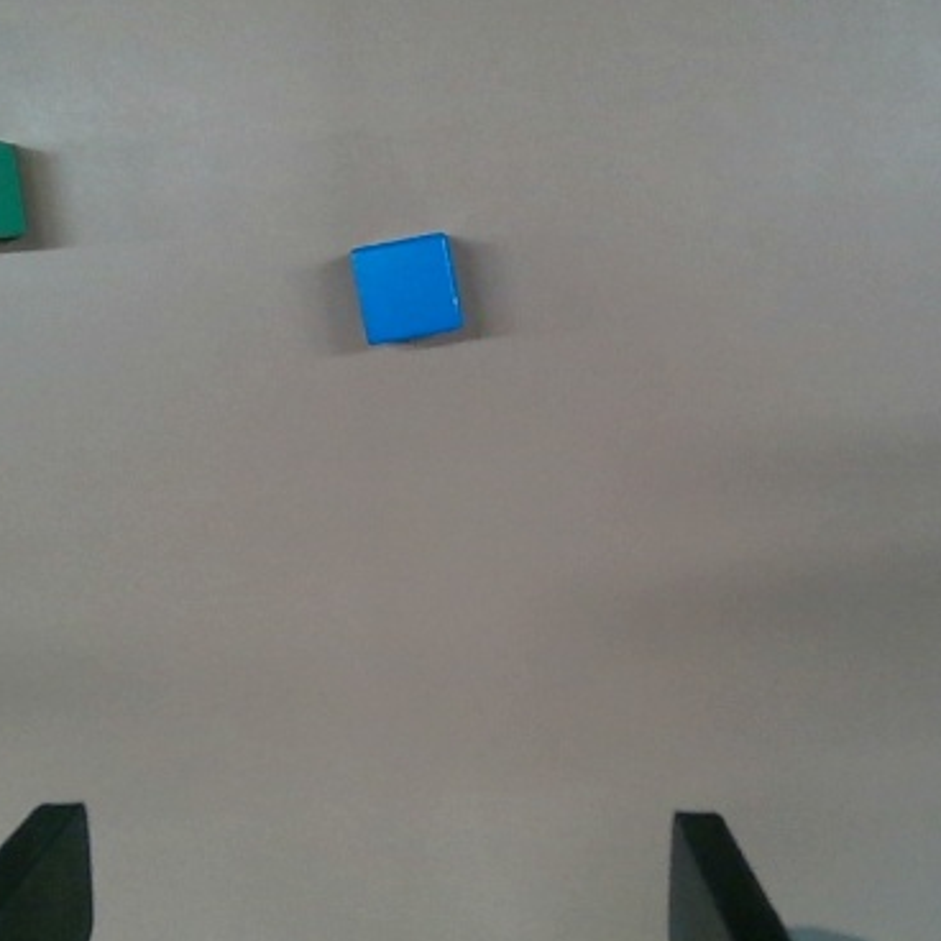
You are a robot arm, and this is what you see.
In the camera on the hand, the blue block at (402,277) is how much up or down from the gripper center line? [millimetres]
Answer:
120 millimetres up
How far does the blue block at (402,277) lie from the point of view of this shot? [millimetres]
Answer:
505 millimetres
